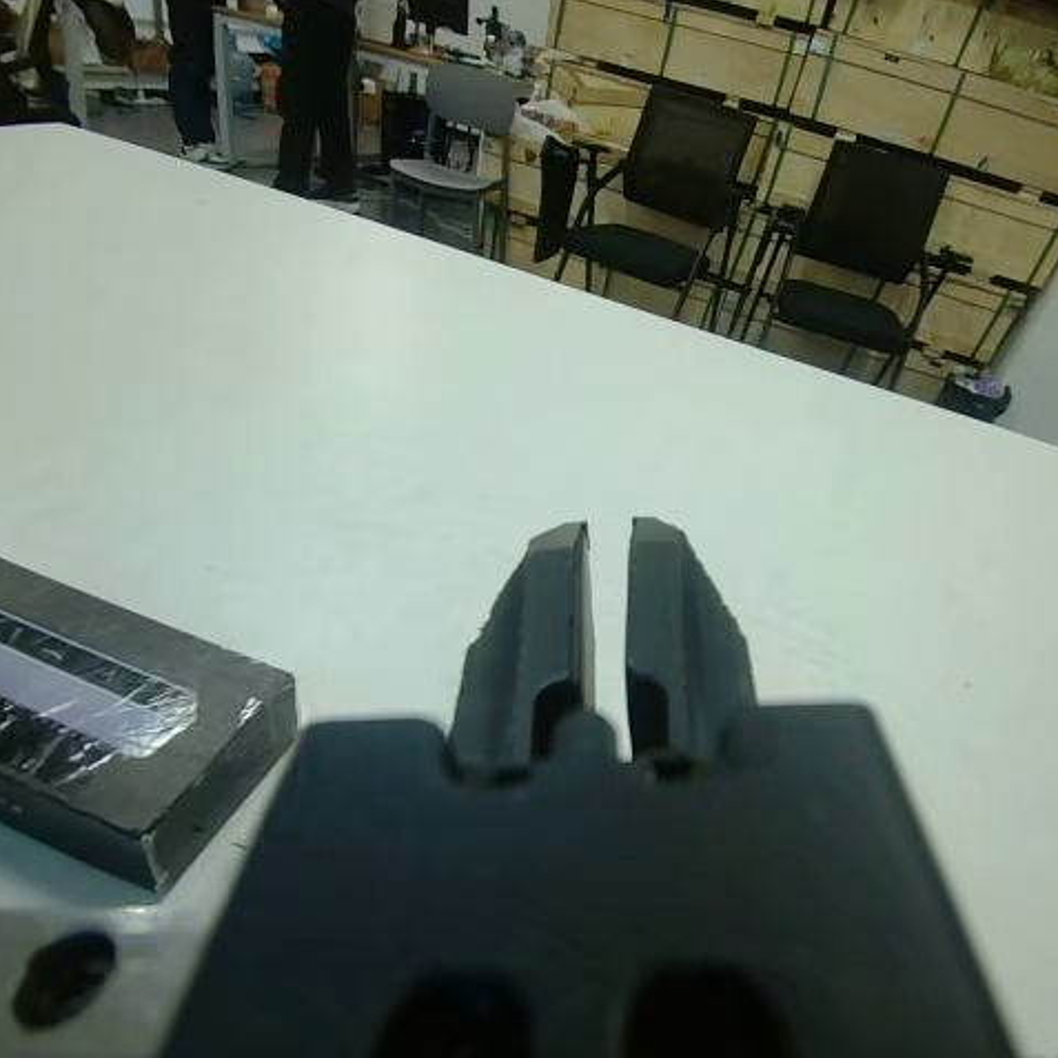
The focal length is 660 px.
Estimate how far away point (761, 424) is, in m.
0.470
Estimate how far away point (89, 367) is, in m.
0.335
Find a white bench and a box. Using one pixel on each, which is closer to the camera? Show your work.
White bench: pixel (983, 613), depth ≈ 34.0 cm
Box: pixel (87, 775), depth ≈ 15.5 cm
Compare the depths: 15.5 < 34.0
Closer: box
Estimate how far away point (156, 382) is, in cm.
33.8
